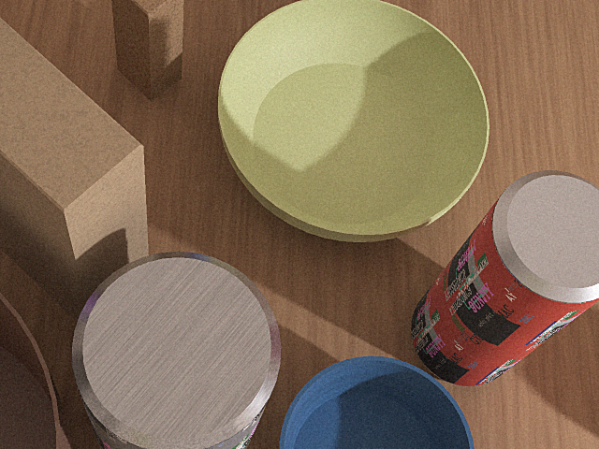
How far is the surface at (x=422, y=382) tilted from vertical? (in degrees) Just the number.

8

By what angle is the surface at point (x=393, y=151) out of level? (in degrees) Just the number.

0

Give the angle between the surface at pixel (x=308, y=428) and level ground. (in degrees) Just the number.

1

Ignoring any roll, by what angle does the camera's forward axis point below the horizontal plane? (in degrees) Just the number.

65

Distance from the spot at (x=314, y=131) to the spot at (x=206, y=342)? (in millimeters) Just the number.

192

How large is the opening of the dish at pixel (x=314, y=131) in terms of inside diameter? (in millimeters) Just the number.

135

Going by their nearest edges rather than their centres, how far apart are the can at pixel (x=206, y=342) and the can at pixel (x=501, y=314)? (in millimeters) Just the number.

81

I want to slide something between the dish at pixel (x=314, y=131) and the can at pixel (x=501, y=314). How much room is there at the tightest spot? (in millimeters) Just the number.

24

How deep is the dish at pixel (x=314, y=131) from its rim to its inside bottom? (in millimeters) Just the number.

34

